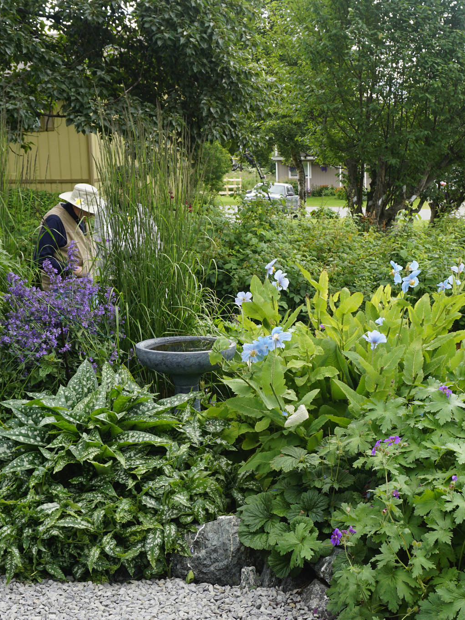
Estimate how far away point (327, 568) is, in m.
2.143
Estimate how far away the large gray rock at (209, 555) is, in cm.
231.8
